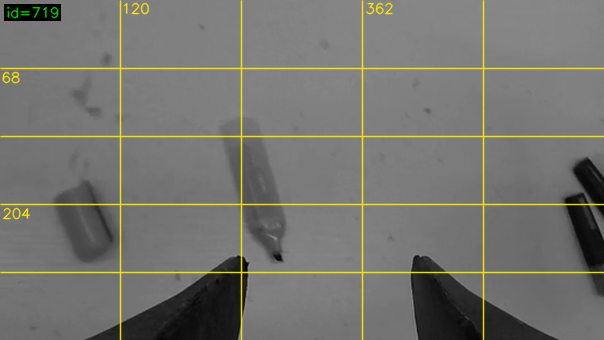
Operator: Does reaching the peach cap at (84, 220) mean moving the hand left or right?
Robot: left
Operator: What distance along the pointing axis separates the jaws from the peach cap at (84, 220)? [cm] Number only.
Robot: 7.0
